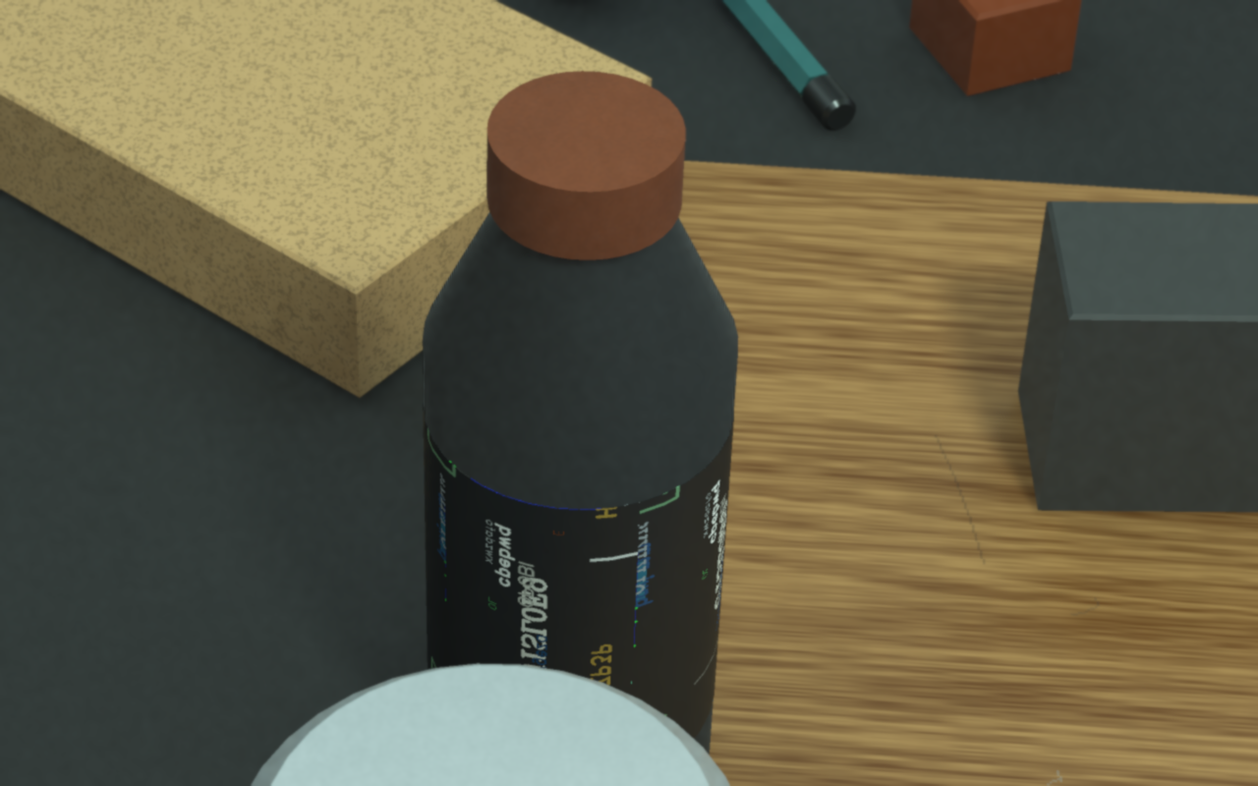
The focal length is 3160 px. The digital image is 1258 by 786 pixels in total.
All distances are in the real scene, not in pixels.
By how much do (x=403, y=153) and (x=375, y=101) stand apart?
0.061 feet

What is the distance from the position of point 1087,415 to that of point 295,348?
16.0cm

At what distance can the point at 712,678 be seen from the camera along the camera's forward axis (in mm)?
546

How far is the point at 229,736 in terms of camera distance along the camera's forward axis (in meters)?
0.568

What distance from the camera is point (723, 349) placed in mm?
497

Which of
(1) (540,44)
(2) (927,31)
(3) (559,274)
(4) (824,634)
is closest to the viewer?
(3) (559,274)

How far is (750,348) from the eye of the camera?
648mm

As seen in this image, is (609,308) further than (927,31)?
No

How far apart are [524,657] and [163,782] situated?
0.265 ft

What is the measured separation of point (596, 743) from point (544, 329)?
0.302ft

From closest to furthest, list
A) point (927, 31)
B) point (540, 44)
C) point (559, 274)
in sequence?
point (559, 274) < point (540, 44) < point (927, 31)

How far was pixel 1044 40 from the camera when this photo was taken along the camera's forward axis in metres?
0.715

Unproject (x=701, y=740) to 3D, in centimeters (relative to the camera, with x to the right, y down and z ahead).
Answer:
(1.3, 6.1, 55.3)

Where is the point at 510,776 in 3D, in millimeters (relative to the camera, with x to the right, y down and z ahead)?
(-15, 49, 402)

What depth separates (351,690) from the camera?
57.7cm

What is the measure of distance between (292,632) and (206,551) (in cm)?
2.7

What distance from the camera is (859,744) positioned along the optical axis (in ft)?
1.865

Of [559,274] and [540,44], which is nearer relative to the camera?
[559,274]

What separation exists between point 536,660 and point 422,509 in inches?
3.93

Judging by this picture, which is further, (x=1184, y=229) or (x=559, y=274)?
(x=1184, y=229)

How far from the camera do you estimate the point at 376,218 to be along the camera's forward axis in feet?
2.067

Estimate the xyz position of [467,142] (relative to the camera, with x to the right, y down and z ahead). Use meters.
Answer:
(-0.033, -0.051, 0.649)

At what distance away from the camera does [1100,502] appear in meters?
0.612
